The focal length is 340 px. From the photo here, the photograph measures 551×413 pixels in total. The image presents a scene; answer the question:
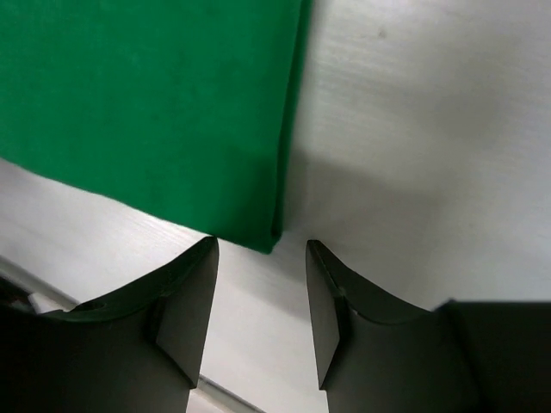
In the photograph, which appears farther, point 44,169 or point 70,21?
point 44,169

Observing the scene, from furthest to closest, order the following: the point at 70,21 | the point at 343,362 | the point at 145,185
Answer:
the point at 145,185, the point at 70,21, the point at 343,362

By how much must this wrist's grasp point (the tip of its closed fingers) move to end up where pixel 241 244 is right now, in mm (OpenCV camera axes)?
(-11, 0, 18)

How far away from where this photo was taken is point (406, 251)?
13.2 cm

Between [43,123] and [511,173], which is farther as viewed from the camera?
[43,123]

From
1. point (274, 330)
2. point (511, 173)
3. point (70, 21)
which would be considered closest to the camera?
point (511, 173)

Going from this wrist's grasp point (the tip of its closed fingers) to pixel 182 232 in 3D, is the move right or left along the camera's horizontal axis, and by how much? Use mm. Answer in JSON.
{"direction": "left", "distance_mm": 47}

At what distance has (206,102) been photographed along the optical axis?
13.1cm

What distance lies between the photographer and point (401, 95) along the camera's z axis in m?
0.101

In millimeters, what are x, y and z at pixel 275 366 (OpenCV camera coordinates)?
(0, 105, 228)

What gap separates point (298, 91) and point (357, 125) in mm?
23

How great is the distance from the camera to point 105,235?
0.231 meters

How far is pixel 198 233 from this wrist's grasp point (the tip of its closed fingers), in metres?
0.050

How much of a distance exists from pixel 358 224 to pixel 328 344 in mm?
55

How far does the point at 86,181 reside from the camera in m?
0.196

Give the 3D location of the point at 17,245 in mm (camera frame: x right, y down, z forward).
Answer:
(-247, 33, 319)

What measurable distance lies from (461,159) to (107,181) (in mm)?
174

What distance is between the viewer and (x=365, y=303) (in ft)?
0.262

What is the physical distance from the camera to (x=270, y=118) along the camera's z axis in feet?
0.401

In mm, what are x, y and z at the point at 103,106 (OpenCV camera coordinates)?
(-81, -49, 157)

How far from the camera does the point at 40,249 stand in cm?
29.9

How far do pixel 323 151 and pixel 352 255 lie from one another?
0.048 meters

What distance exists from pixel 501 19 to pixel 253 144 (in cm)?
8.4

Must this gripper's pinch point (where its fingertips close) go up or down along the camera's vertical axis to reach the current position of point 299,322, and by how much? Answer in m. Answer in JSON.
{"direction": "down", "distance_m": 0.045}

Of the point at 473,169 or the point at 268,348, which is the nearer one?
the point at 473,169

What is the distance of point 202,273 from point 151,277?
2.6cm

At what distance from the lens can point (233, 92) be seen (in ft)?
0.403
